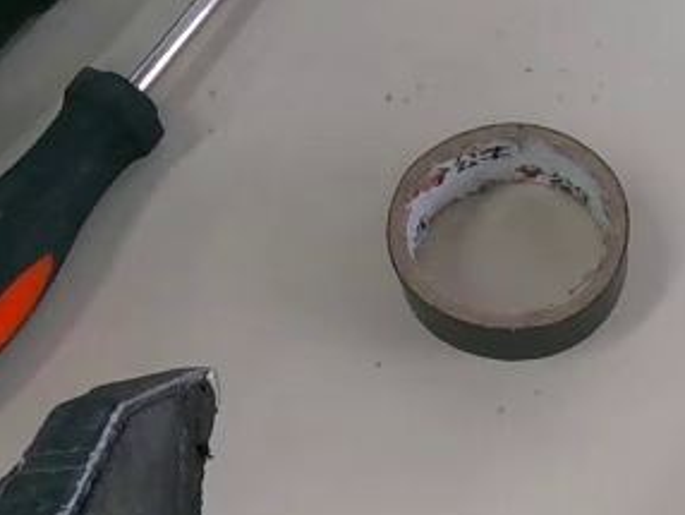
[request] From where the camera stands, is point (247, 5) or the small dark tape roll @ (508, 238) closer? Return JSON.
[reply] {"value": "small dark tape roll @ (508, 238)"}
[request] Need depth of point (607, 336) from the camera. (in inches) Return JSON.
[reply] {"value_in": 8}
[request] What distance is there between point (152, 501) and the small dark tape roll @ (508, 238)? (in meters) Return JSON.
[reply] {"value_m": 0.15}
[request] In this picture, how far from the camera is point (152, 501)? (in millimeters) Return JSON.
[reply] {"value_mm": 82}
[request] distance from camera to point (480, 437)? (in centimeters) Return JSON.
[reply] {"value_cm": 20}
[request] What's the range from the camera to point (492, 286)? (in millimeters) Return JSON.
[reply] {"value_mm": 218}
